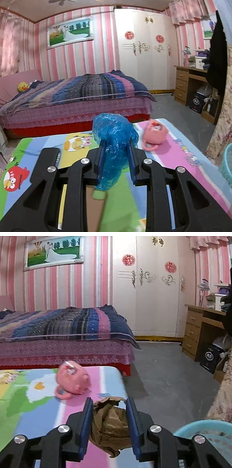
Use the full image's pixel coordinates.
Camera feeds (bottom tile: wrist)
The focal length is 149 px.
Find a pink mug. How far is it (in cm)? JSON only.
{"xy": [73, 381], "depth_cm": 35.7}
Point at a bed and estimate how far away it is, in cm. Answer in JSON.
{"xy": [50, 338], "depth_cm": 107.6}
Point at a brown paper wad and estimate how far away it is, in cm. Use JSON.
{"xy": [110, 425], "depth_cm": 11.9}
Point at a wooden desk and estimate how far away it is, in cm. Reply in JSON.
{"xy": [202, 329], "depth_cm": 160.7}
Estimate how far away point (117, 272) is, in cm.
209.3
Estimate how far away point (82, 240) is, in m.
2.236
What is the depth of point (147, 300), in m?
2.301
